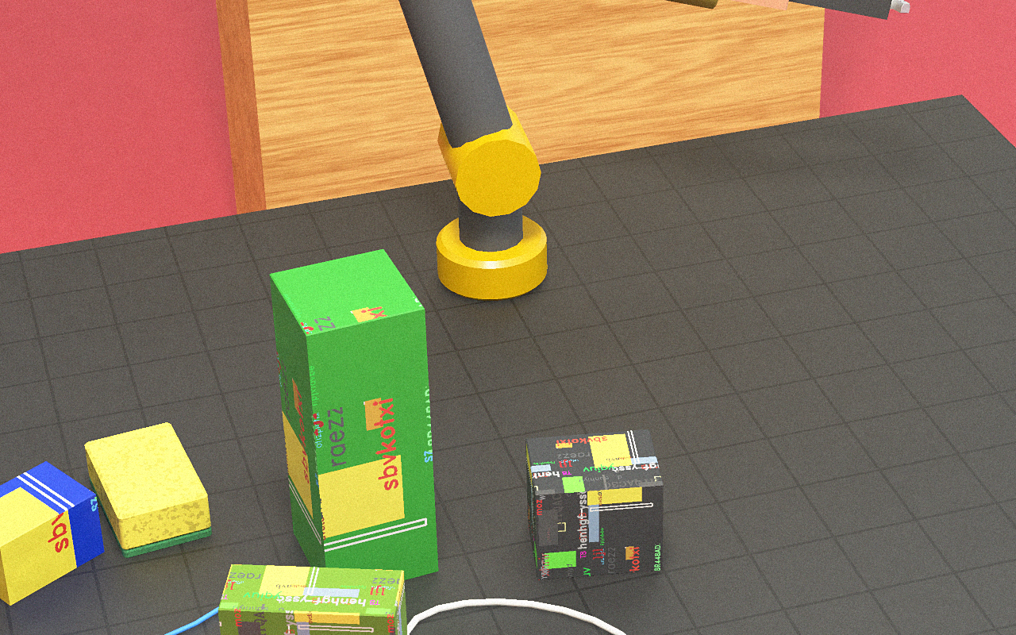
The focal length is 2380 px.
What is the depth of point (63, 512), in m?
1.506
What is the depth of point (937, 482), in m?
1.588
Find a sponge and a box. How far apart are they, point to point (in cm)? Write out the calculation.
Sponge: pixel (148, 490), depth ≈ 154.6 cm
Box: pixel (356, 414), depth ≈ 143.5 cm
Gap across the image ≈ 15.2 cm
Depth gap = 154.6 - 143.5 = 11.1 cm
Straight-line distance = sqrt(gap across the image^2 + depth gap^2) = sqrt(15.2^2 + 11.1^2) = 18.8 cm
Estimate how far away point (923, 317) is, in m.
1.760
